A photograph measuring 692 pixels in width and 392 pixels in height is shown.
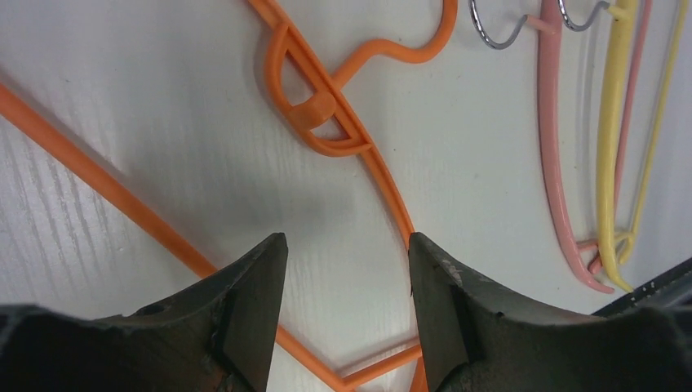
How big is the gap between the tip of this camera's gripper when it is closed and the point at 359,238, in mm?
30

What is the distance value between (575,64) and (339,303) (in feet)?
0.716

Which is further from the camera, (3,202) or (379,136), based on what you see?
(379,136)

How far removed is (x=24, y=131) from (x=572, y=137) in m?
0.294

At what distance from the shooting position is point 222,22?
131 mm

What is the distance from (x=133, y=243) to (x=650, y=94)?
37.7 centimetres

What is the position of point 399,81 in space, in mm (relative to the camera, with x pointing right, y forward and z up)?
(23, 172, 57)

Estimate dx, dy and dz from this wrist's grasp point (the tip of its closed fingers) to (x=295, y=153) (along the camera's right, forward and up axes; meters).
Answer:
(-0.022, 0.005, 0.037)

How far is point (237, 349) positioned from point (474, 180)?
0.551 feet

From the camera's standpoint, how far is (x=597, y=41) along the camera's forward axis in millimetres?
240

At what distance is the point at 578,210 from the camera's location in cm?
26.9

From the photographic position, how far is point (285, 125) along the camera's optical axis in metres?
0.150

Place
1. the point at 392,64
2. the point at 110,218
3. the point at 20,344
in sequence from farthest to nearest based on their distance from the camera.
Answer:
the point at 392,64
the point at 110,218
the point at 20,344

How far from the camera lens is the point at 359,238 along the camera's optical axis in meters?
0.178

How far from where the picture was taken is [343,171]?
16.7 centimetres

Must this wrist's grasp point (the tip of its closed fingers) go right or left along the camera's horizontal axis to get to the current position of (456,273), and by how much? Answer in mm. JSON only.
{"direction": "right", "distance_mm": 31}

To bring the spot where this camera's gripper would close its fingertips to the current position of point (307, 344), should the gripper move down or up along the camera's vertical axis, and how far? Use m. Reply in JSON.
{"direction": "down", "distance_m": 0.055}

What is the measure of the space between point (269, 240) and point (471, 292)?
0.075m

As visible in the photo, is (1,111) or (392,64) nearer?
(1,111)

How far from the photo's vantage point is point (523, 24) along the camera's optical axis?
205 millimetres

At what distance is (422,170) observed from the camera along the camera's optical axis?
0.189 metres

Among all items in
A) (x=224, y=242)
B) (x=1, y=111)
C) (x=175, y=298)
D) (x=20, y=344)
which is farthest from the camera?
(x=224, y=242)

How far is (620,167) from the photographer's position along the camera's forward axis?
284 millimetres

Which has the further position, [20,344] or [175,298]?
[175,298]

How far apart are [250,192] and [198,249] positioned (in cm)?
3.1

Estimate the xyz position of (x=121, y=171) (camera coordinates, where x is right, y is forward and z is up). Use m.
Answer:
(-0.082, 0.125, 0.009)

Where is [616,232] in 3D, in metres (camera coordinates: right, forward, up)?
(0.229, 0.302, -0.030)
